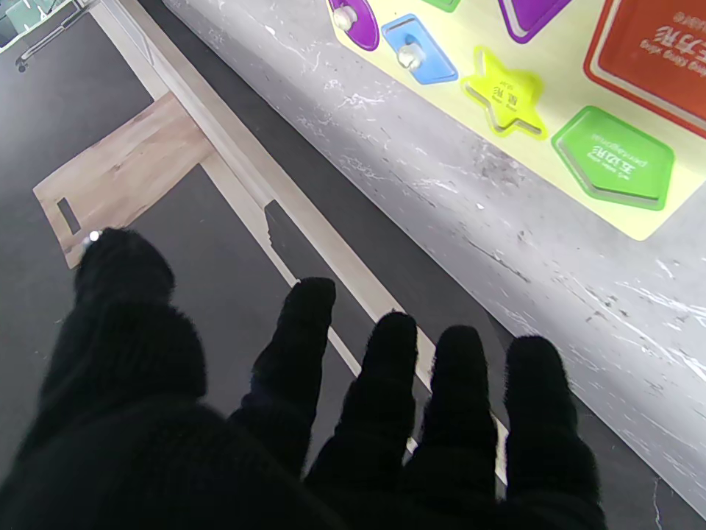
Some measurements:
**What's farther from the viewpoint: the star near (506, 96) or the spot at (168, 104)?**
spot at (168, 104)

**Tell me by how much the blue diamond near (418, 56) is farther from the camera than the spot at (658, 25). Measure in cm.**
9.2

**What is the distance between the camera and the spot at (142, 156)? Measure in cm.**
66.9

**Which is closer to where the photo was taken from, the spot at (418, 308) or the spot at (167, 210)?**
spot at (418, 308)

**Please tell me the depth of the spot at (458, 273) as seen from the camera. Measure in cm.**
47.2

